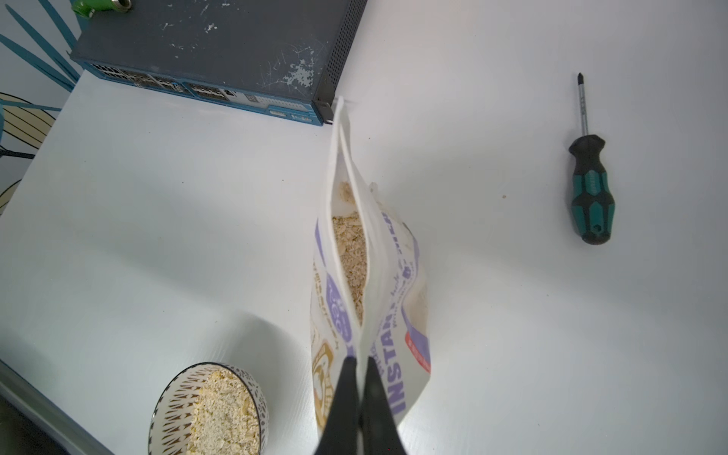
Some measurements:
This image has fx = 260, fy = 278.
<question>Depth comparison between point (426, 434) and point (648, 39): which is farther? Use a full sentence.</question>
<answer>Of the two, point (426, 434) and point (648, 39), the farther is point (648, 39).</answer>
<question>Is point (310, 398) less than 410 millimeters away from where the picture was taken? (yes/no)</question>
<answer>Yes</answer>
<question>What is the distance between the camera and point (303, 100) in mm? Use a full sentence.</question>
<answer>The range from the camera to point (303, 100) is 304 millimeters.</answer>
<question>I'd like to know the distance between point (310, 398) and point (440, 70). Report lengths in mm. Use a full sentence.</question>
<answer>A string stretched from point (310, 398) to point (440, 70) would measure 391 millimeters.</answer>
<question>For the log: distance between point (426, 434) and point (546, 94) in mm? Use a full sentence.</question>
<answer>distance from point (426, 434) to point (546, 94) is roughly 363 millimeters</answer>
